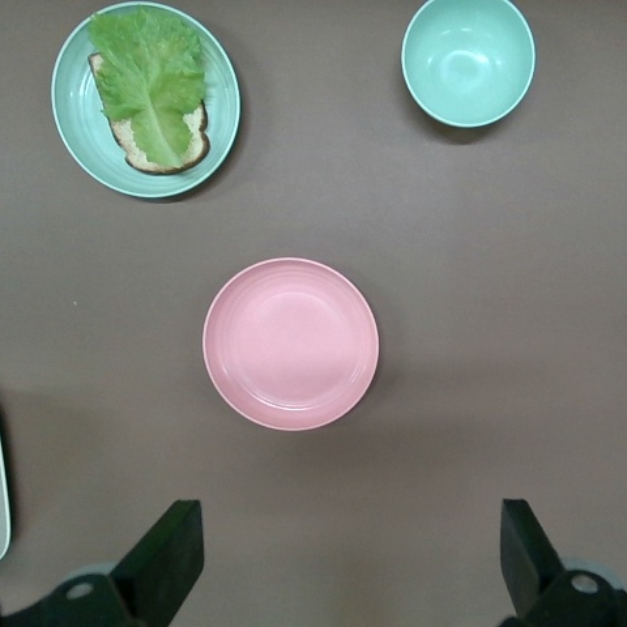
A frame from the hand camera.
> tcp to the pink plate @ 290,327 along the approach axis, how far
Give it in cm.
42.7 cm
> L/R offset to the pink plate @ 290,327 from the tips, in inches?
4.0 in to the left
